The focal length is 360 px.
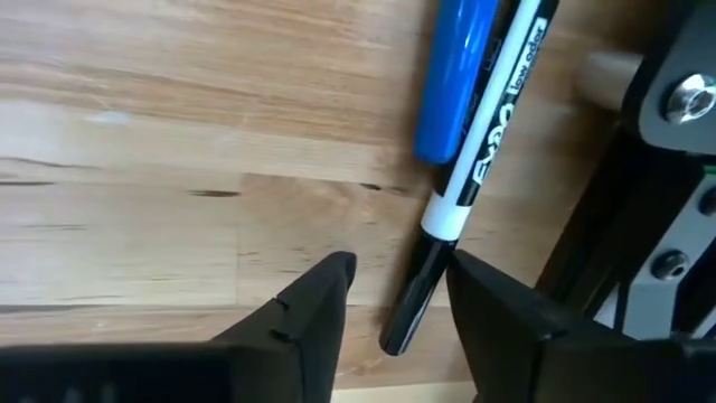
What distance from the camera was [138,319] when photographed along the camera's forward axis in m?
0.103

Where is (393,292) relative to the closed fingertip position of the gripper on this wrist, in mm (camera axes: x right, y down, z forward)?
(-1, 10, 6)

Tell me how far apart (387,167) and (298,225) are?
0.092 ft

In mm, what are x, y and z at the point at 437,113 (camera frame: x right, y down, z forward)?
(17, -20, 81)

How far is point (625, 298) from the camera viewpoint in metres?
0.100

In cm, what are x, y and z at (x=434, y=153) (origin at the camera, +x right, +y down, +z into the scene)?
(1.7, -1.1, 8.5)

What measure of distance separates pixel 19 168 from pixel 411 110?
0.086 metres

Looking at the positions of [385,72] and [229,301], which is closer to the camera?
[385,72]

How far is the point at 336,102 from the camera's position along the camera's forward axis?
8.1 centimetres

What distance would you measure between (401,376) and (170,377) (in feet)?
0.386

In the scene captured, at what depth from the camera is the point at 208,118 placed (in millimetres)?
78

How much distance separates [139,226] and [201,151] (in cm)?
2.6

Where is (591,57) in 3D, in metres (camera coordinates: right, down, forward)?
(0.055, -0.035, 0.087)

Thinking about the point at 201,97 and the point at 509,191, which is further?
the point at 509,191

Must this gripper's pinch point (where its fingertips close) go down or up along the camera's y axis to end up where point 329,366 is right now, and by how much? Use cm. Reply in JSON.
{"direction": "down", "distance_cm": 1.9}

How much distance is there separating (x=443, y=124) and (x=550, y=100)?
0.102 feet

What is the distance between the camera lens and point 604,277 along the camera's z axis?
10.6 centimetres

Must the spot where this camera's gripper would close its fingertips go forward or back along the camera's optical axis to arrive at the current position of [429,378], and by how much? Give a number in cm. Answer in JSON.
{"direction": "forward", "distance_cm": 3.3}

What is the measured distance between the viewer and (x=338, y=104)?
0.267 feet

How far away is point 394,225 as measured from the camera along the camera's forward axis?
0.332ft

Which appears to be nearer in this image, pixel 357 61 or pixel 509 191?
pixel 357 61

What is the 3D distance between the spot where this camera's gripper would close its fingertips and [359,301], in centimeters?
1.8

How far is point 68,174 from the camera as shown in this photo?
0.079 m

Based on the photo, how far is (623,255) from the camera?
0.102 meters

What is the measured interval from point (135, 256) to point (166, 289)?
1.3 centimetres
